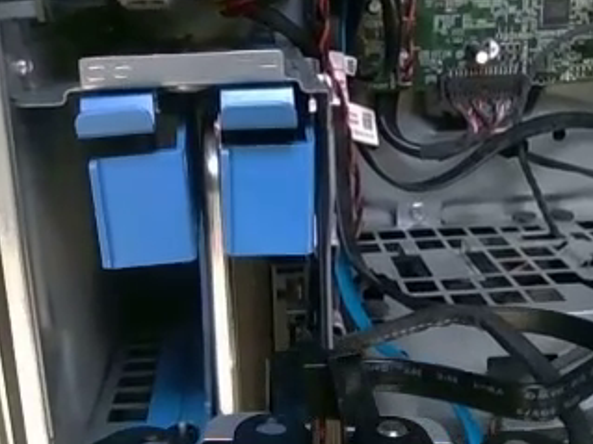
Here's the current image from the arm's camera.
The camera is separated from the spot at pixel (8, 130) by 14.9 cm.
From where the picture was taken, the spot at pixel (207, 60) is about 15.8 cm away.
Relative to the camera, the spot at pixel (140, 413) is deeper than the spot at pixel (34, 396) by 6.6 cm.
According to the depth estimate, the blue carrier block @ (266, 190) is 16.8 cm from the camera.
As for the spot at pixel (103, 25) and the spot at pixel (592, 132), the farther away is the spot at pixel (592, 132).
